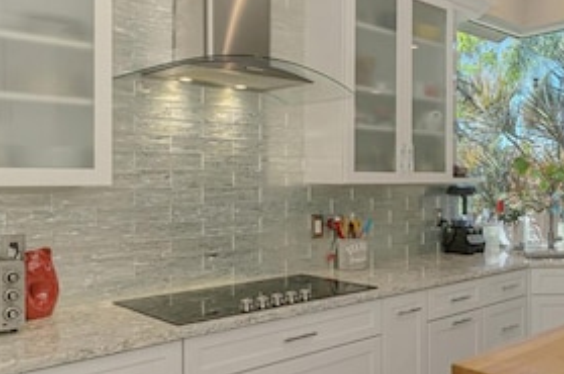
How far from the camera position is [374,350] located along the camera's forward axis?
2632 mm

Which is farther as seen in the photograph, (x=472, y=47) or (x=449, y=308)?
(x=472, y=47)

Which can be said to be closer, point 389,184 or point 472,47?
point 389,184

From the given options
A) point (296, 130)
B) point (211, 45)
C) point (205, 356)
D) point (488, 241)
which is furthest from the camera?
point (488, 241)

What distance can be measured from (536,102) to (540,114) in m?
0.10

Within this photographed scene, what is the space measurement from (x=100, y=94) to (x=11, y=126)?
297mm

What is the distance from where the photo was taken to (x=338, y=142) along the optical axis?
9.90 feet

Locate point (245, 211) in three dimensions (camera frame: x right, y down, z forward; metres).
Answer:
(-0.14, 0.11, 2.97)

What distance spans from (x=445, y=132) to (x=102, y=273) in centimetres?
195

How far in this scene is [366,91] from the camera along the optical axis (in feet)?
10.2

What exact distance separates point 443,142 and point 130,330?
6.81ft

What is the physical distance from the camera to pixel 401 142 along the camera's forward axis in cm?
322

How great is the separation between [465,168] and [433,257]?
707 millimetres

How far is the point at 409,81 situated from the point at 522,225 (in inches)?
59.7

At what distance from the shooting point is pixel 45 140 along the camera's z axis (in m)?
2.23

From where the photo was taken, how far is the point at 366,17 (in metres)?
3.09

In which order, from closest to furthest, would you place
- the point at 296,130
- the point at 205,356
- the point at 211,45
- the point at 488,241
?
the point at 205,356 → the point at 211,45 → the point at 296,130 → the point at 488,241

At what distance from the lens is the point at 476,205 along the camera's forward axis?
13.7ft

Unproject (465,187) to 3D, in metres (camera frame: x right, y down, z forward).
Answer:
(1.20, 0.00, 3.89)

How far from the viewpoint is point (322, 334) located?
245cm

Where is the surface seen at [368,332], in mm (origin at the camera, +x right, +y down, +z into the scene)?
(379, 617, 2609)

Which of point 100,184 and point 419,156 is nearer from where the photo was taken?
point 100,184

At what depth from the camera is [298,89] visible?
9.67ft
